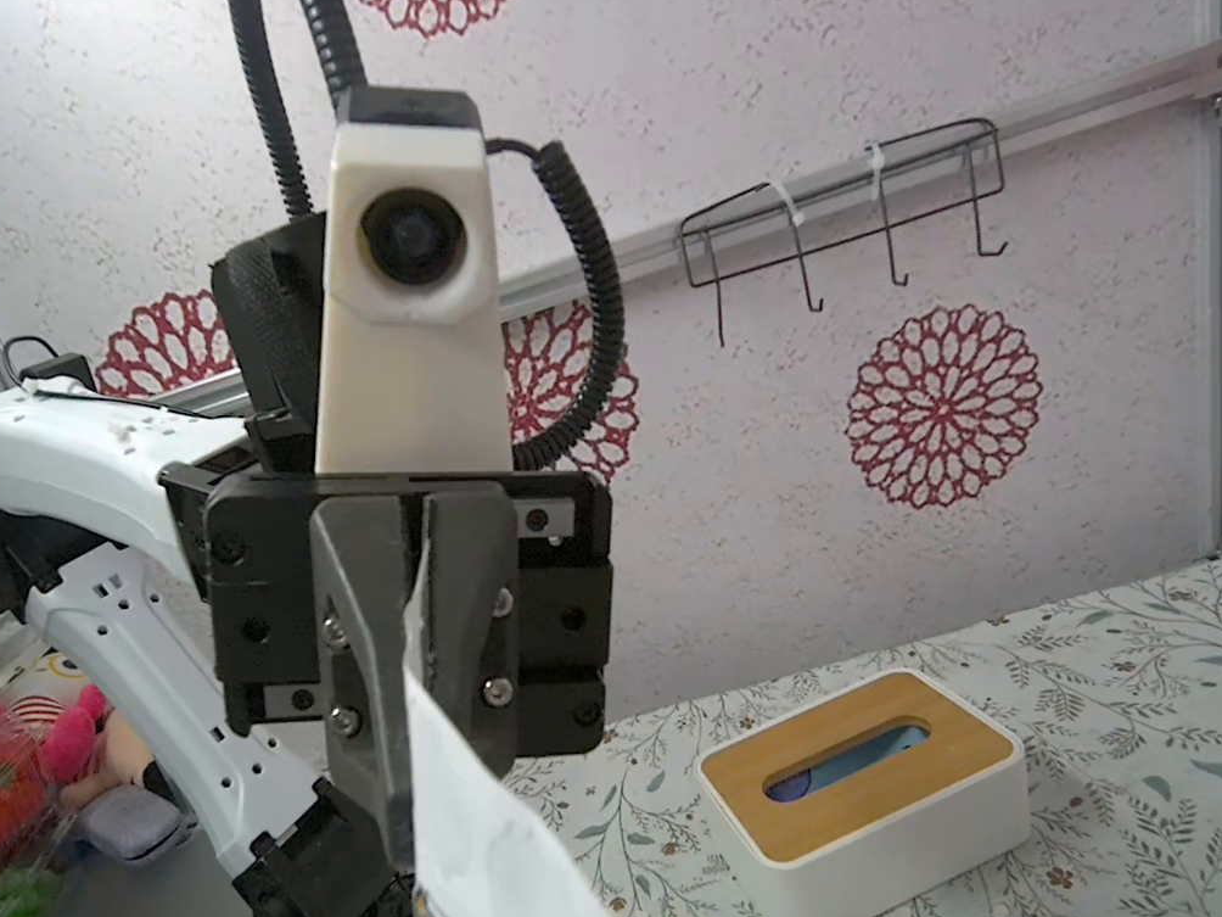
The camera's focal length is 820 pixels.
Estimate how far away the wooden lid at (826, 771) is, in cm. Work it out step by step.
True size ~ 17.0 cm
Opposite edges: (734, 815), (963, 707)
Size in pixels = sqrt((963 - 734)**2 + (815 - 707)**2) = 253 px
Distance = focal length * true size / size in pixels = 820 * 17.0 / 253 = 55.1 cm
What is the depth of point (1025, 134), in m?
0.630
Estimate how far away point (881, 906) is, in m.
0.492
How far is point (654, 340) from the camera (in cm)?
71.2
